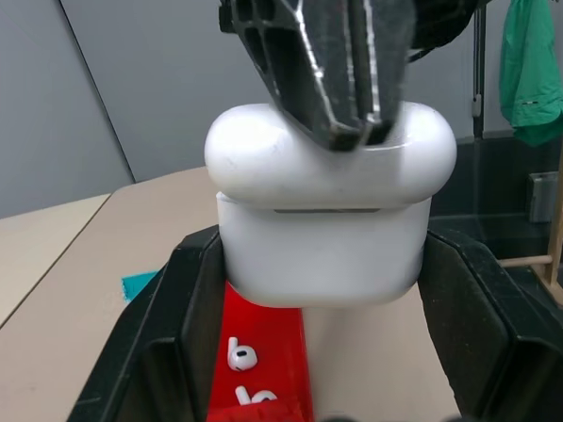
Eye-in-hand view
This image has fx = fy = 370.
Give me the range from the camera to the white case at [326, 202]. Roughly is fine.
The camera is 0.07m from the white case at [326, 202].

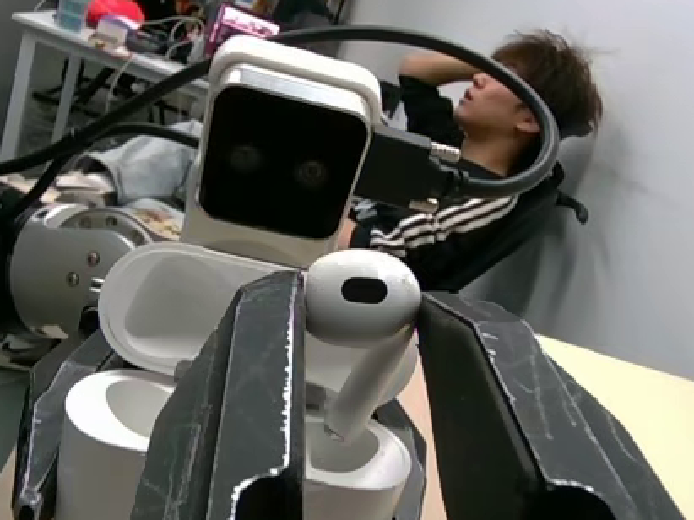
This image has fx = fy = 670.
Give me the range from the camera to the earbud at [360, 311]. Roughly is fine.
The camera is 0.10m from the earbud at [360, 311].

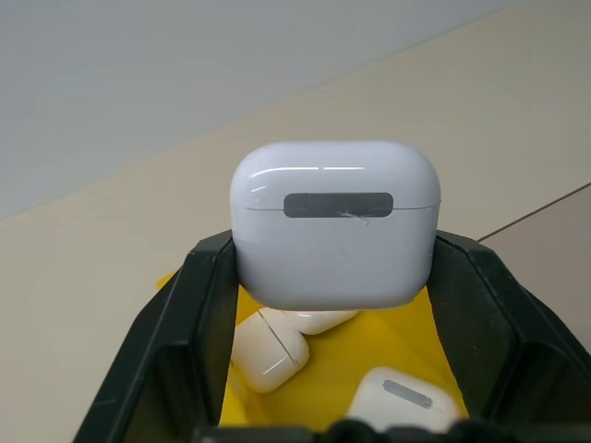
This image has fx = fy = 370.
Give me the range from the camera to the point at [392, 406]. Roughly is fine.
The camera is 0.18m from the point at [392, 406].

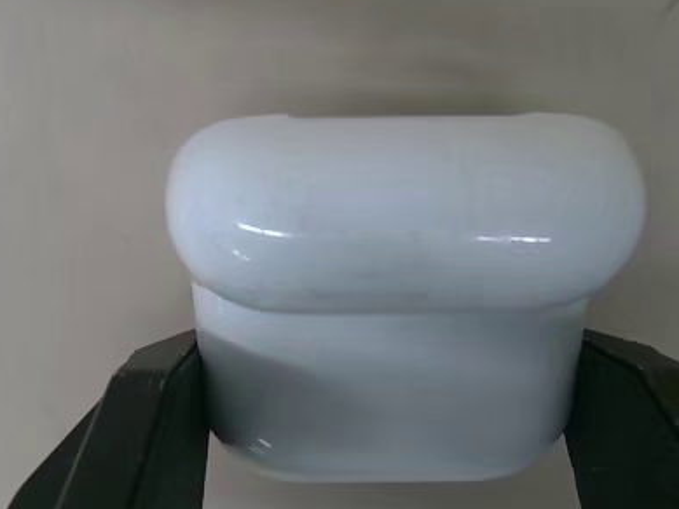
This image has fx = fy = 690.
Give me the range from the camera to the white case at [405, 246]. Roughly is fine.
The camera is 0.07m from the white case at [405, 246].

